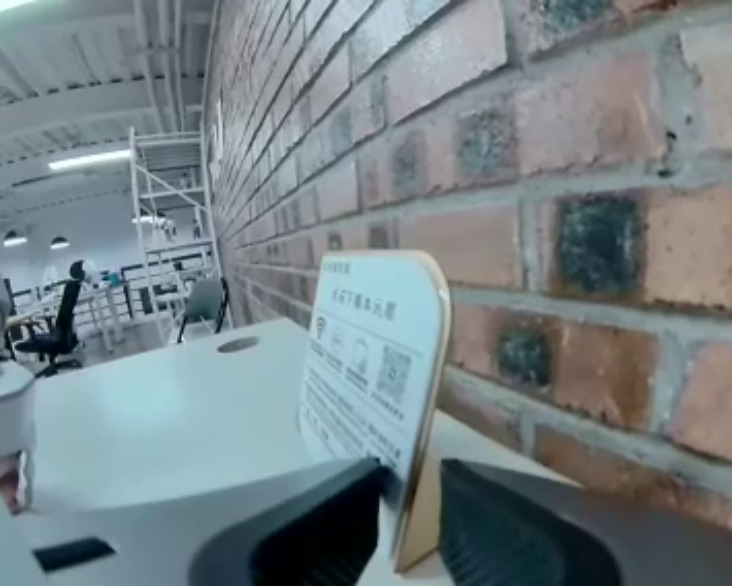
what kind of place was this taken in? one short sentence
It's an open office or workspace with desks and chairs.
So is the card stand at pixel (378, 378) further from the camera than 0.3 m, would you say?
no
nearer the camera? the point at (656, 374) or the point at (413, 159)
Closer: the point at (656, 374)
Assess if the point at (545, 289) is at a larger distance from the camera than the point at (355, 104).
no
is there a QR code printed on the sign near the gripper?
Yes, there is.
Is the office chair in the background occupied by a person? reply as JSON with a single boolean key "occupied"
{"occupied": false}
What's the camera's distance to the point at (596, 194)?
Its depth is about 0.108 m.
